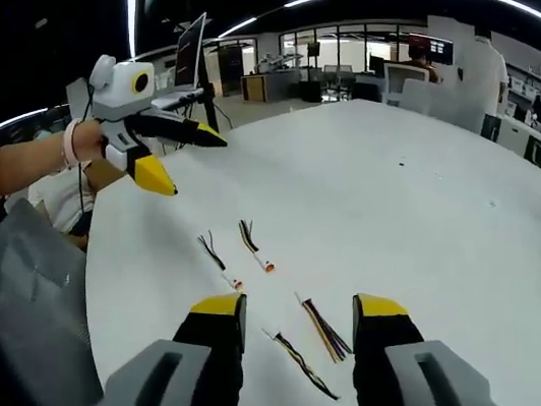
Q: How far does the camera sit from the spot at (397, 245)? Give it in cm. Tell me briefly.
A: I'd say 22.0 cm.
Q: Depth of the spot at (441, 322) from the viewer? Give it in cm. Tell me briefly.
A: I'd estimate 13.2 cm.
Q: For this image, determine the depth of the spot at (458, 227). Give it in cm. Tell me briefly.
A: Depth: 21.7 cm.
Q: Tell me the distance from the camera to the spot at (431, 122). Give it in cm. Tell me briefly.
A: Close to 62.4 cm.
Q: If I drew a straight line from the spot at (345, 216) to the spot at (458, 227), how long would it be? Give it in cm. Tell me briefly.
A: Looks like 17.5 cm.
